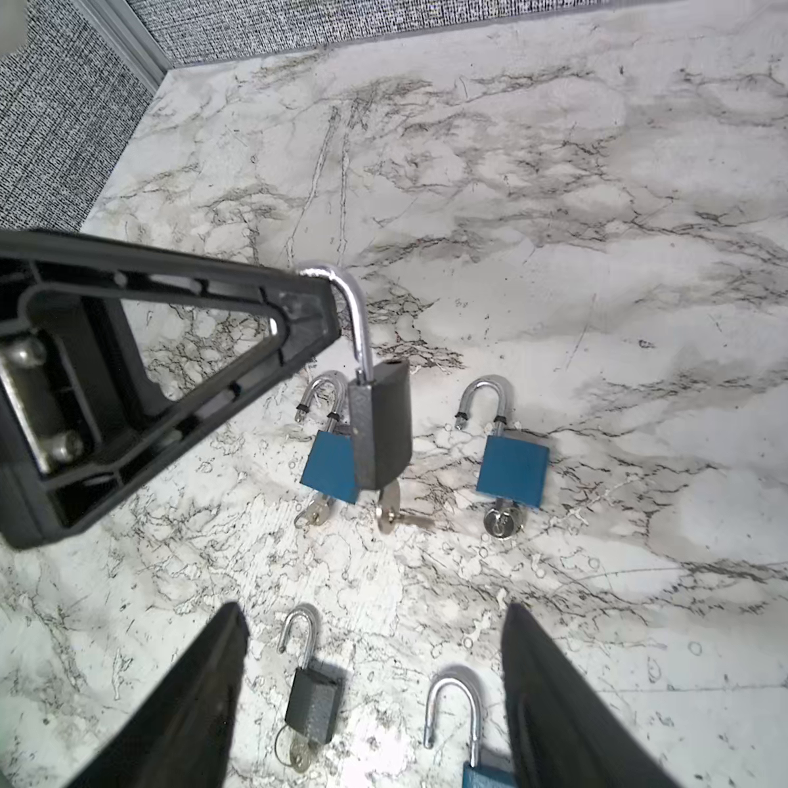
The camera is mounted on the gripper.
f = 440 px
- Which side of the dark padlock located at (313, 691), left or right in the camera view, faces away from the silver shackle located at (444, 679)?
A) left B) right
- A
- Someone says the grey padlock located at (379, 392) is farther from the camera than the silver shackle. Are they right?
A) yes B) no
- B
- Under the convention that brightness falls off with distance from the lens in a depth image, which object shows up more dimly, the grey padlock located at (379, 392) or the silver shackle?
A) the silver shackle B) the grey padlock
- A
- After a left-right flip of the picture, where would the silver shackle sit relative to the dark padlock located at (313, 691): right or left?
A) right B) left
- B
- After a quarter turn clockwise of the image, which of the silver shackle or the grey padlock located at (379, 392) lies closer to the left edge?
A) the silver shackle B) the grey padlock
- A
